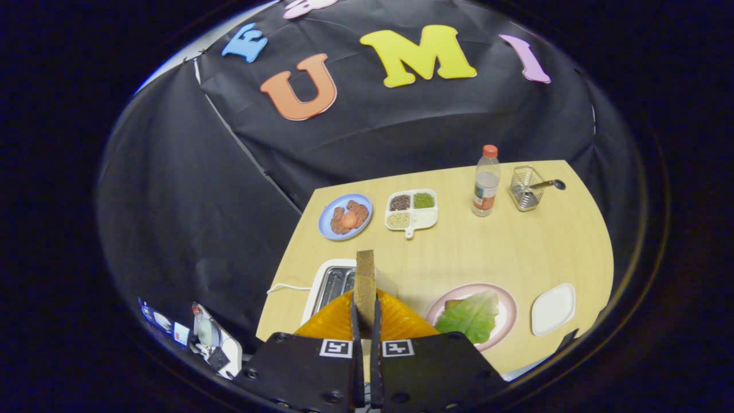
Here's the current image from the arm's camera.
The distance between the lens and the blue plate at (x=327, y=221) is 25.3 in.
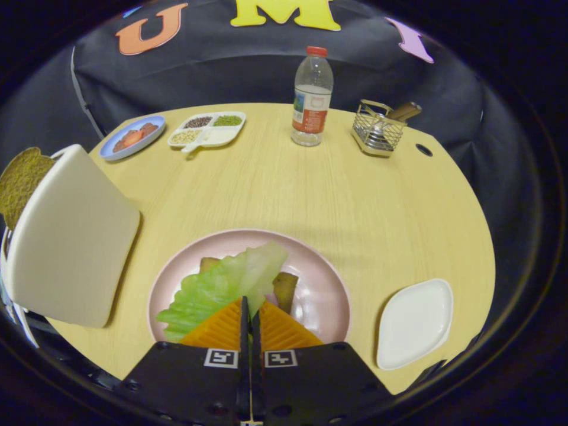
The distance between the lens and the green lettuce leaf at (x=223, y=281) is 5.9 in.
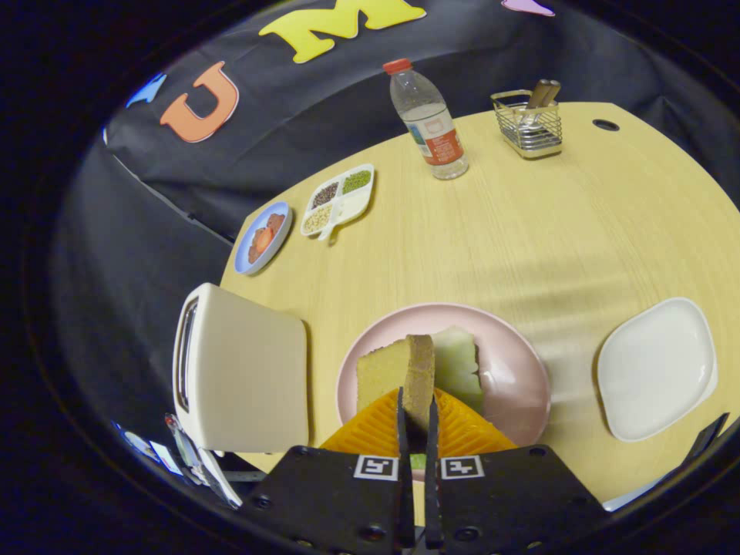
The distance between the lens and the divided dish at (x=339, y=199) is 17.3 in.
